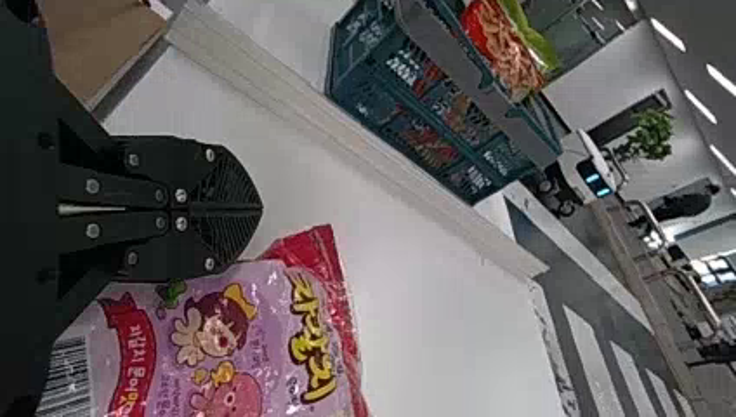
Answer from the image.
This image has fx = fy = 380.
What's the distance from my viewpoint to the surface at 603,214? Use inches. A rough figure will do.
About 261 in.
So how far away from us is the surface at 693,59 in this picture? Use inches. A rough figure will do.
About 277 in.
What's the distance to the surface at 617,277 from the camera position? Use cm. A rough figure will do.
About 534 cm.
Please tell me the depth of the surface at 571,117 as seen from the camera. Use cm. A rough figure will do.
About 1009 cm.
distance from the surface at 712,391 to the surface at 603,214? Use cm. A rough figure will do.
About 289 cm.
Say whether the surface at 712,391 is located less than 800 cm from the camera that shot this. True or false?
True.
